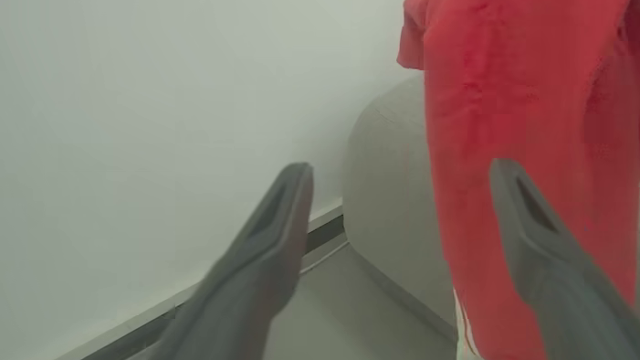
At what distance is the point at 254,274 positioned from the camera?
8.1 cm

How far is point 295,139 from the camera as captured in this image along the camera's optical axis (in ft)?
2.386

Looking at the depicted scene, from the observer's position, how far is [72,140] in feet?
1.789

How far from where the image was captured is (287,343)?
0.695 metres

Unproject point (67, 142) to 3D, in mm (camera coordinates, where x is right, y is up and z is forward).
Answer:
(-274, 44, 543)

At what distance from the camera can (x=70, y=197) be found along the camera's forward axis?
1.892 ft

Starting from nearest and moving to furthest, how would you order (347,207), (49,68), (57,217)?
1. (49,68)
2. (57,217)
3. (347,207)

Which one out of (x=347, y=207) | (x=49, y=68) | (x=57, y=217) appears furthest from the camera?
(x=347, y=207)

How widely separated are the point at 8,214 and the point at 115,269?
152mm

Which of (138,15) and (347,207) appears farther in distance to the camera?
(347,207)

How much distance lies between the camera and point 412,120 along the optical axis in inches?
20.80

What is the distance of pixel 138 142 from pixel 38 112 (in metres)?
0.107

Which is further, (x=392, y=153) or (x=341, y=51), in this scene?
(x=341, y=51)

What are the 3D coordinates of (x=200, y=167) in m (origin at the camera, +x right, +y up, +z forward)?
(-0.160, 0.019, 0.655)

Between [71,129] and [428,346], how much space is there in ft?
1.768

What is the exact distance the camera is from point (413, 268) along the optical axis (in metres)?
0.561

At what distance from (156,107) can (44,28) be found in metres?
0.140

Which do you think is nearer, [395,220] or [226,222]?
[395,220]

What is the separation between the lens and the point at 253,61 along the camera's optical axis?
2.029ft

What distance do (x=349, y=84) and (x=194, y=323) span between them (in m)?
0.688

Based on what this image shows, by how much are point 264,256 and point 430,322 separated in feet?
1.952

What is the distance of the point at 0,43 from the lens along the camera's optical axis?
0.464 metres

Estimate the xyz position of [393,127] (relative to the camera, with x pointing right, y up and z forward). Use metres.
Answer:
(0.091, 0.065, 0.545)
